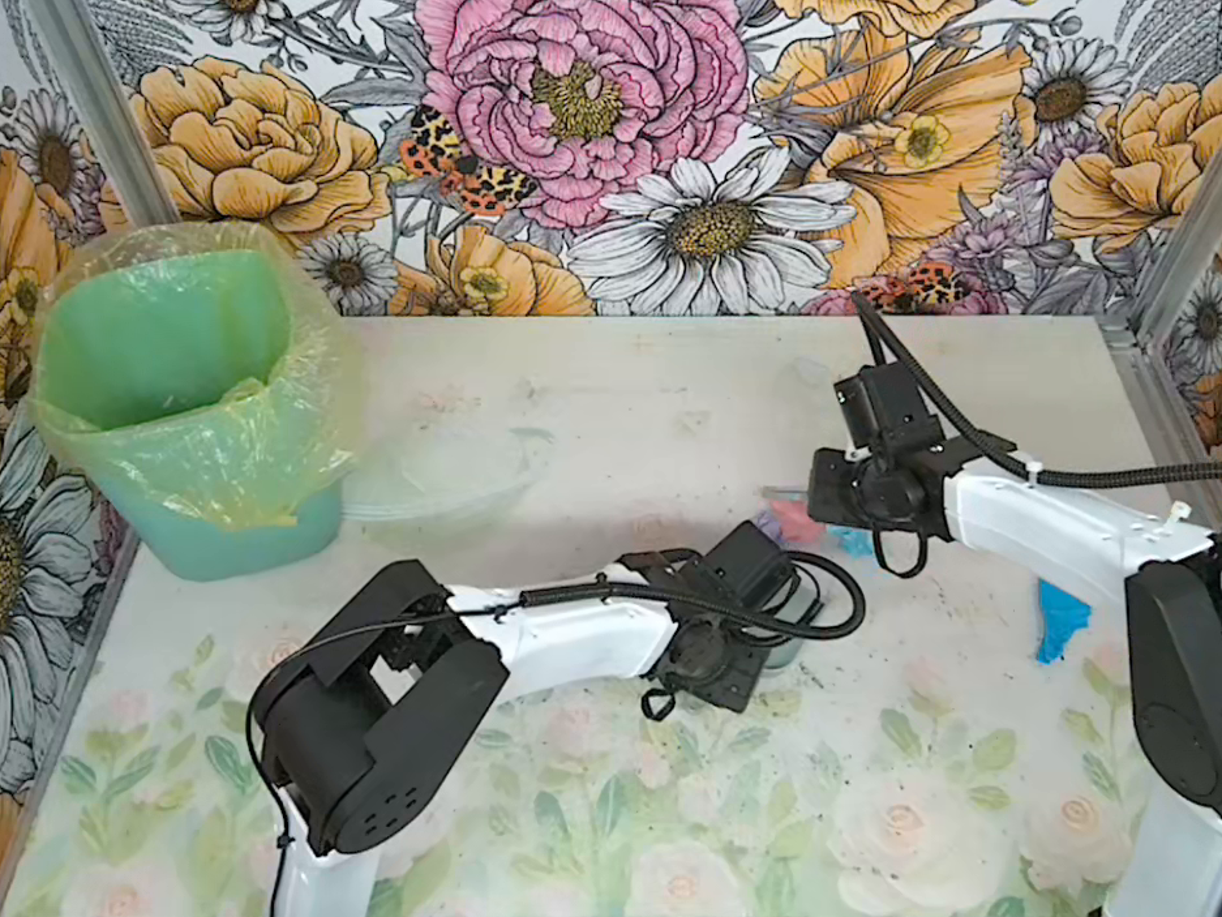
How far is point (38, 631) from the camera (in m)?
0.918
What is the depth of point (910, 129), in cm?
107.0
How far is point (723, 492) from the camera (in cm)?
107.3
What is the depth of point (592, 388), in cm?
117.6
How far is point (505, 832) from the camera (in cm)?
84.4
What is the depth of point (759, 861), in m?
0.836
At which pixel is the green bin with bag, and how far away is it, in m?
(206, 376), 1.000 m
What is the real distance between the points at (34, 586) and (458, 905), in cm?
48.7
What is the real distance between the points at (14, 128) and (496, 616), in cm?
69.4
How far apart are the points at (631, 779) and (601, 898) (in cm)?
9.9
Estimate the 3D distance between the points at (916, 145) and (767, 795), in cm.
69.0
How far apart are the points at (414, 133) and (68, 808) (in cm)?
71.7
